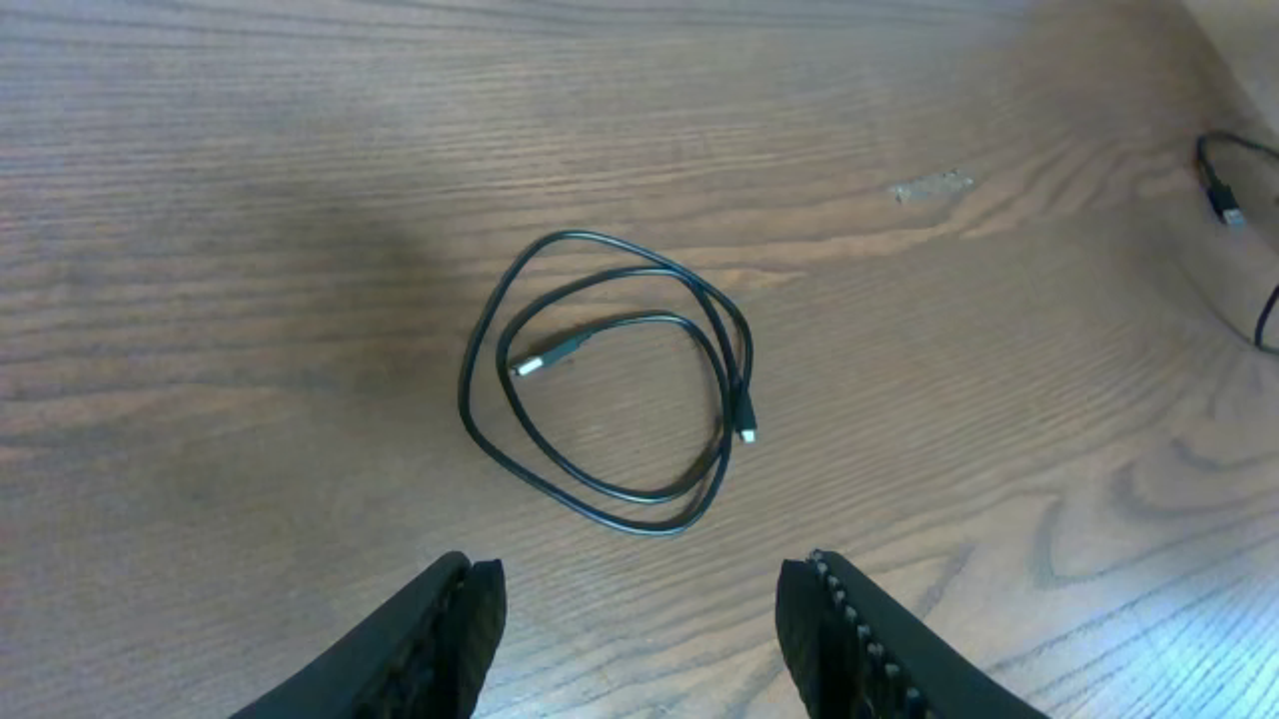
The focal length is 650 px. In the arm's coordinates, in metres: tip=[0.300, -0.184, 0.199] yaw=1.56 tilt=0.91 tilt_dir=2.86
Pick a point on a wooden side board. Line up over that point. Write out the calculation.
Wooden side board: at (290, 166)
Spot straight below the gripper: (480, 623)
Offset right in the picture ≈ -0.114 m
Offset up in the picture ≈ 0.206 m
Picture right, in the arm's axes = (cos(yaw), sin(yaw)) = (cos(1.56), sin(1.56)) = (0.011, 1.000)
Picture up, in the arm's axes = (-sin(yaw), cos(yaw)) = (-1.000, 0.011)
Move = offset right · picture right + offset up · picture up = -0.114 · (0.011, 1.000) + 0.206 · (-1.000, 0.011) = (-0.207, -0.112) m
Target = tip + move = (0.300, -0.184) + (-0.207, -0.112) = (0.093, -0.296) m
Distance to move = √((-0.207)² + (-0.112)²) = 0.235 m
Lined up already (within 0.02 m)? 0.235 ≥ 0.02, so no
